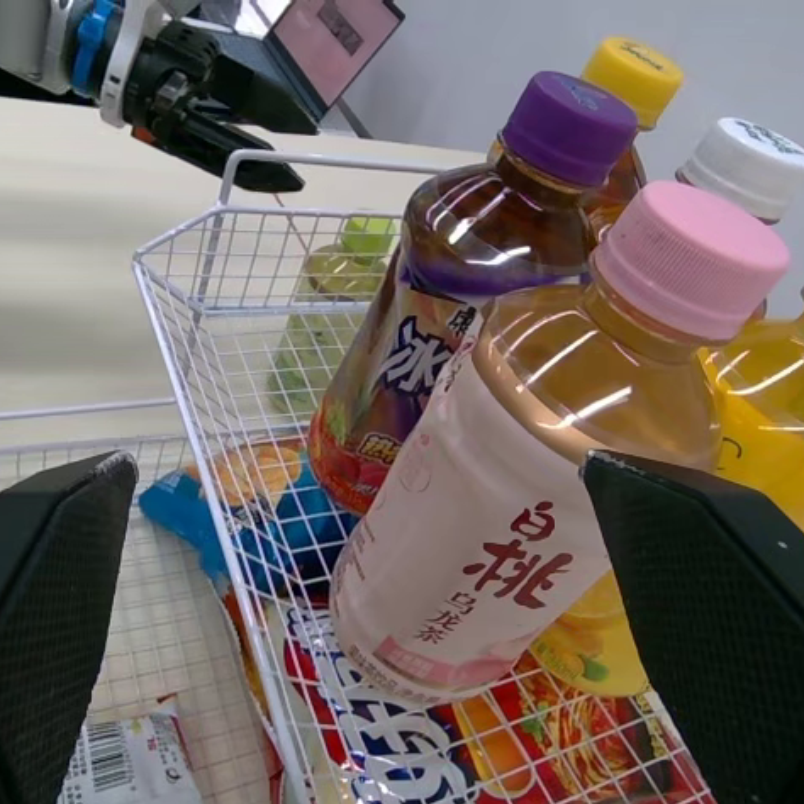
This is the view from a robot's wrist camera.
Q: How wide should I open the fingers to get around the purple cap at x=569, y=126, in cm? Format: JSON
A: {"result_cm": 2.9}
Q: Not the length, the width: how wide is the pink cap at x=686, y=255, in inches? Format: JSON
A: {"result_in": 1.2}
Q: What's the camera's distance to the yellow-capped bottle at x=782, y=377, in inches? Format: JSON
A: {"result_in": 6.3}
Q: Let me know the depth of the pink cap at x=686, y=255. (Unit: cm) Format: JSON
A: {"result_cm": 11.8}
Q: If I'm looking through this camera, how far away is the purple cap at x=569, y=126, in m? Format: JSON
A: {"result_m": 0.161}
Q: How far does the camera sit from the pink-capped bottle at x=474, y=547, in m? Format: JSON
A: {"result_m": 0.153}
